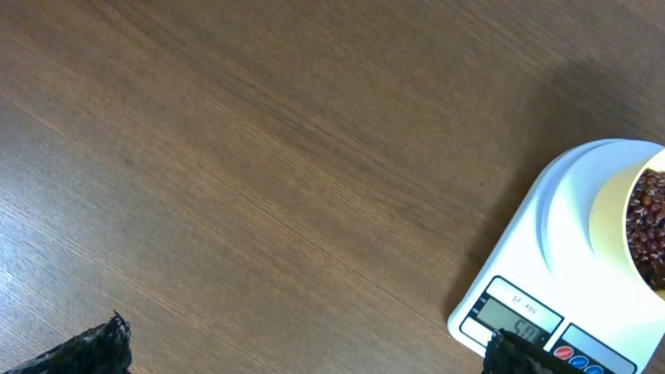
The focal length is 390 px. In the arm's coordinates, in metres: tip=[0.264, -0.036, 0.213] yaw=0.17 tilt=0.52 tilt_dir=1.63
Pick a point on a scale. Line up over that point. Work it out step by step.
Scale: pixel (548, 295)
Going straight down, the gripper lands at: (295, 271)
Gap right in the image ≈ 0.204 m
Gap up in the image ≈ -0.018 m
Image right, in the arm's axes = (cos(yaw), sin(yaw)) = (cos(0.17), sin(0.17)) = (0.986, 0.169)
Image up, in the arm's axes = (-sin(yaw), cos(yaw)) = (-0.169, 0.986)
Move = gap right × image right + gap up × image up = 0.204 × (0.986, 0.169) + (-0.018) × (-0.169, 0.986) = (0.204, 0.017) m
Target = tip + move = (0.264, -0.036) + (0.204, 0.017) = (0.468, -0.019) m
Length of the move = √(0.204² + 0.017²) = 0.205 m
Already lined up (within 0.02 m)? 0.205 ≥ 0.02, so no
